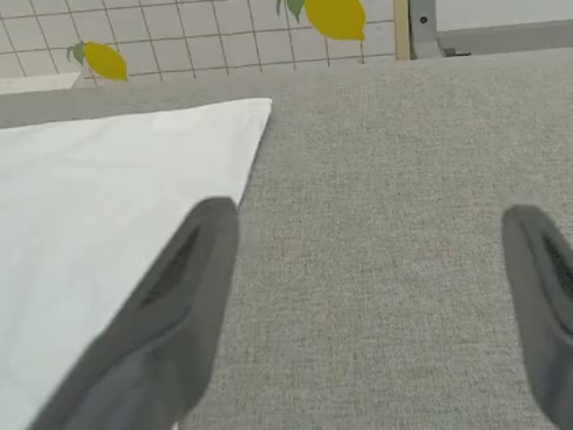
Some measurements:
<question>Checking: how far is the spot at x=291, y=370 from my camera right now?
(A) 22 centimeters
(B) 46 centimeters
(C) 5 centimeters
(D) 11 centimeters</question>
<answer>A</answer>
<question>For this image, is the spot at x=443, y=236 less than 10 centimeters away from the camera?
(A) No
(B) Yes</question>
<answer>A</answer>
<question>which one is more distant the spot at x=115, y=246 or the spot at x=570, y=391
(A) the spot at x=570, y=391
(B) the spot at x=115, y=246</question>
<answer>B</answer>
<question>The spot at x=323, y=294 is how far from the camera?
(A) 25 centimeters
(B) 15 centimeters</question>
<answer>A</answer>
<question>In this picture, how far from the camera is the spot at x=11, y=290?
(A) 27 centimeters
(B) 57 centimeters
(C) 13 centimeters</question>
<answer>A</answer>
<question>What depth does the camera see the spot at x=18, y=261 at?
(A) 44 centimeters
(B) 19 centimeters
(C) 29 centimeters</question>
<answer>C</answer>
